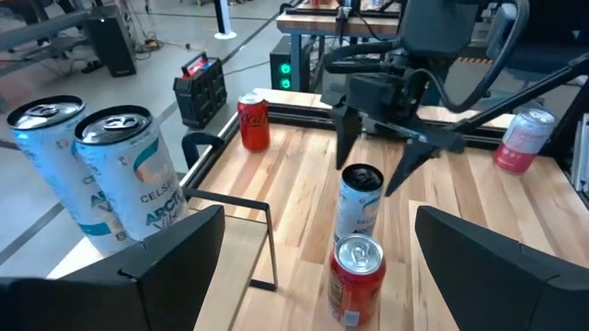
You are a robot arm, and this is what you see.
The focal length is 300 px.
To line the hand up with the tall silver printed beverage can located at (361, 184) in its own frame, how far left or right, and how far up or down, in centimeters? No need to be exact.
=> Go 7 cm right and 8 cm down.
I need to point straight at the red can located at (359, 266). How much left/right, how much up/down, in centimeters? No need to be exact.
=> Roughly 6 cm right and 16 cm down.
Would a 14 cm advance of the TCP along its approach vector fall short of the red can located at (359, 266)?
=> yep
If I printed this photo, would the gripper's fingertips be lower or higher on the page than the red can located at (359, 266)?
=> The gripper's fingertips are higher in the photo.
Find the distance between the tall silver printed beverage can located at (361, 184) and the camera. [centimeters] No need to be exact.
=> Approximately 35 cm.
